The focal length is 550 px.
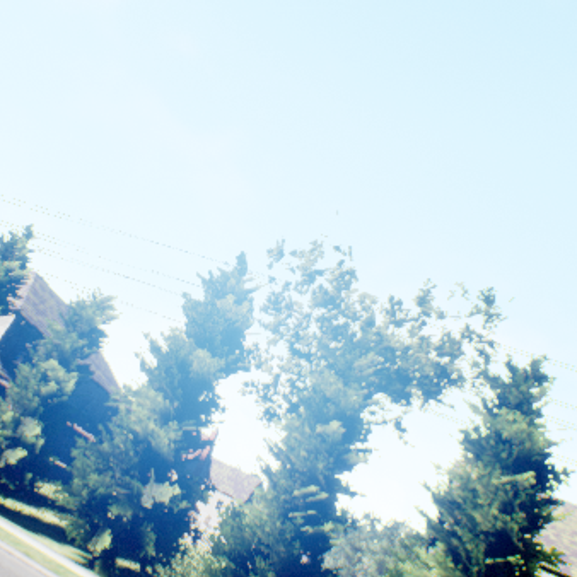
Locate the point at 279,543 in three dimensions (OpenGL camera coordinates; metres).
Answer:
(-0.37, -7.56, -16.76)

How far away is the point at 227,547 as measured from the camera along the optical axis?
17044mm

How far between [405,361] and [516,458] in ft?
65.2

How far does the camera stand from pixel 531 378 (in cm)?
1954

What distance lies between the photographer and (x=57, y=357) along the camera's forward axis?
2164 cm

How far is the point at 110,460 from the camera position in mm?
19648

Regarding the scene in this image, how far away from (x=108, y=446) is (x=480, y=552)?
39.9ft

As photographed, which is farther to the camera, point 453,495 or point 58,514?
point 58,514

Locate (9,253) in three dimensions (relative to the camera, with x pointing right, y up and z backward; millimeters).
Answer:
(-13424, 1643, -24842)

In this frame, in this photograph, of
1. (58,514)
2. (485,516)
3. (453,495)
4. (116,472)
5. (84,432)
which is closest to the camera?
(485,516)

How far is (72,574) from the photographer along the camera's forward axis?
48.3ft

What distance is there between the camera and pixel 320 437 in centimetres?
1868

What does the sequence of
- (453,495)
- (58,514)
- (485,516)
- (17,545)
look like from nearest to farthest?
(17,545) < (485,516) < (453,495) < (58,514)

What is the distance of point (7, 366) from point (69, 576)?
20051 mm

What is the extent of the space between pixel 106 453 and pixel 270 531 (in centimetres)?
680

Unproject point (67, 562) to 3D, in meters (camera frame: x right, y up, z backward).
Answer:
(-6.62, -8.13, -16.08)

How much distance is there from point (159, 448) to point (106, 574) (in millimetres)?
3965

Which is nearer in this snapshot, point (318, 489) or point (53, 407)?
point (318, 489)

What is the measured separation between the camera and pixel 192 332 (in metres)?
21.1

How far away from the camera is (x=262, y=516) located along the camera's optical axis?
57.0 ft

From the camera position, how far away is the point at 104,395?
43.1m

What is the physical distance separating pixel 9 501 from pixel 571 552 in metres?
24.8

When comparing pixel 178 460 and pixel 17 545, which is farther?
pixel 178 460
